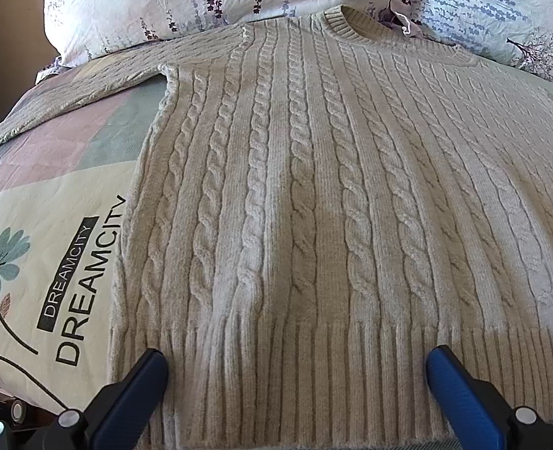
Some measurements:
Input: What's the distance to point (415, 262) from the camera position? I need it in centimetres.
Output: 12.7 cm
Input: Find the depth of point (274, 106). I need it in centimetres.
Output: 21.3 cm
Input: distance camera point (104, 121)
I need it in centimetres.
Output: 24.4 cm
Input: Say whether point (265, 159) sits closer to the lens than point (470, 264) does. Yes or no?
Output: No
